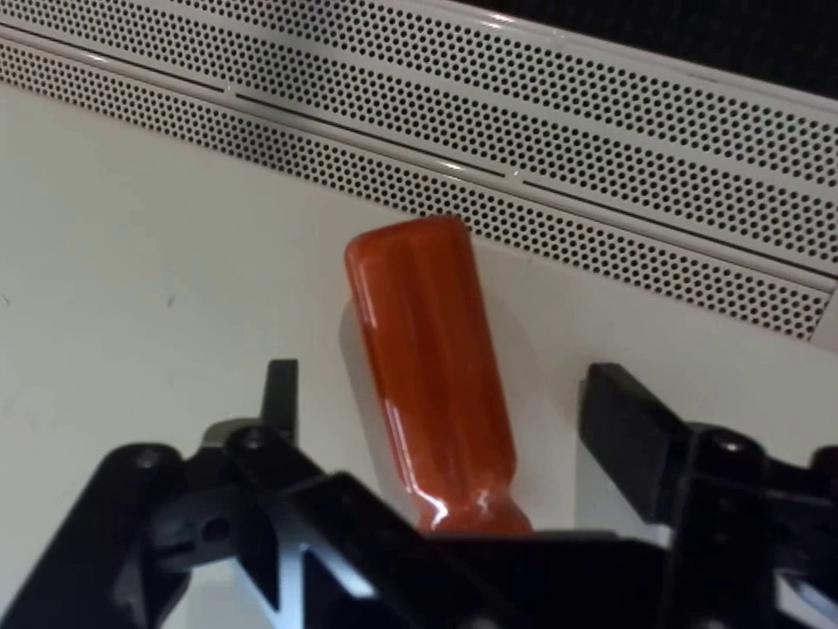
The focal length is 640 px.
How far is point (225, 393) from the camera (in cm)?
17.7
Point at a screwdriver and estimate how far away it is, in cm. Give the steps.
Location: (436, 376)
Edge pixels: (377, 396), (497, 370)
Size in pixels = √((497 - 377)² + (396 - 370)²) = 123 px
Actual size ≈ 2.8 cm
Distance = focal length · actual size / size in pixels = 640 · 2.8 / 123 = 14.6 cm
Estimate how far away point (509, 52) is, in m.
0.305
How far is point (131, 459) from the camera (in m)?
0.109
